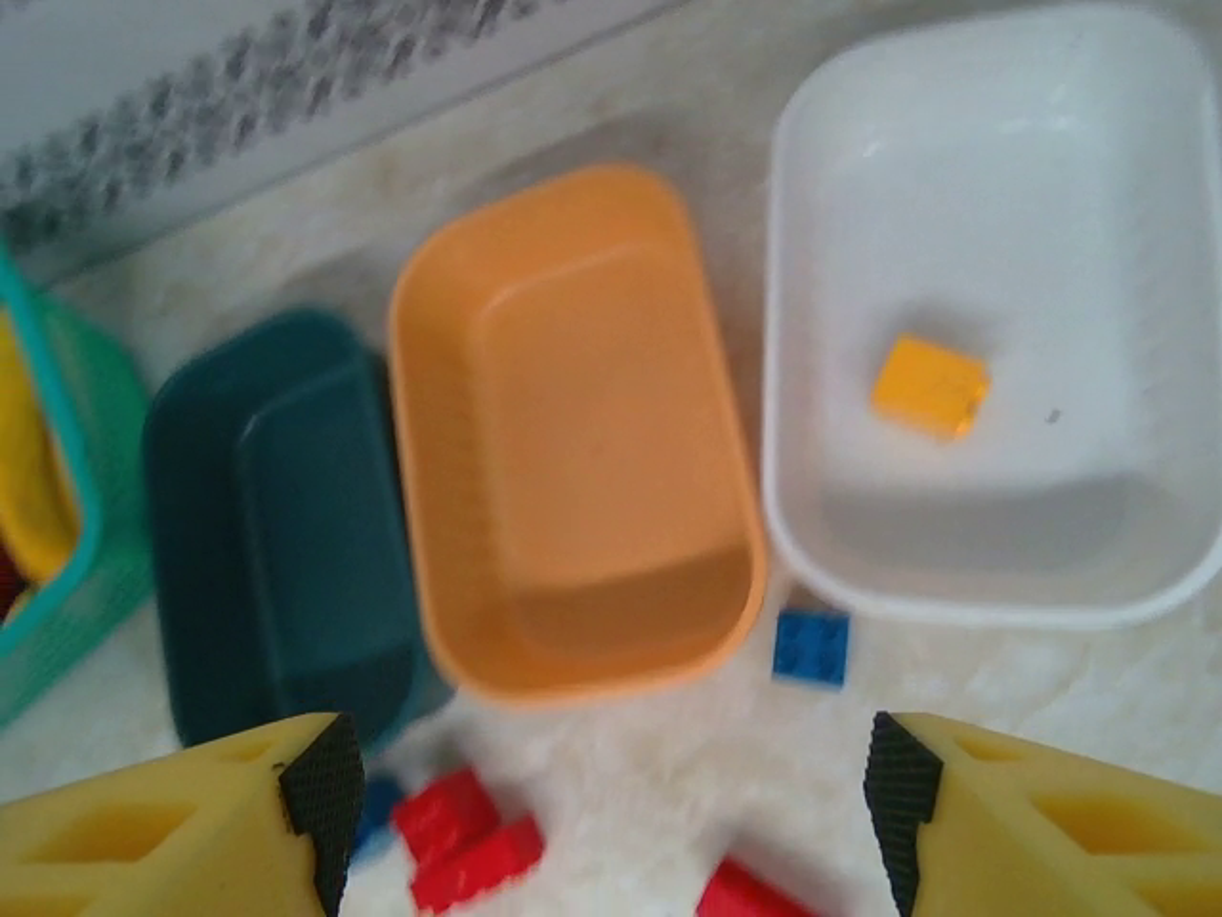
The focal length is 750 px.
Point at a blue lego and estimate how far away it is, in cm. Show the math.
Location: (812, 639)
Edges: (775, 642), (847, 650)
Span in the image = √((847 − 775)² + (650 − 642)²) = 72 px
Physical span ≈ 3.1 cm
Distance from the camera = focal length × physical span ÷ span in the image = 750 × 3.1 ÷ 72 = 32.3 cm
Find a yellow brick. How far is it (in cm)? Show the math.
Location: (930, 390)
Edges: (883, 370), (978, 406)
Span in the image = √((978 − 883)² + (406 − 370)²) = 102 px
Physical span ≈ 4.2 cm
Distance from the camera = focal length × physical span ÷ span in the image = 750 × 4.2 ÷ 102 = 30.9 cm
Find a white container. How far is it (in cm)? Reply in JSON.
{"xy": [995, 182], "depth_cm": 35.4}
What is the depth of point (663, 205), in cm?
35.5
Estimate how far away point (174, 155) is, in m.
0.49
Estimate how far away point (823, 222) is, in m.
0.37
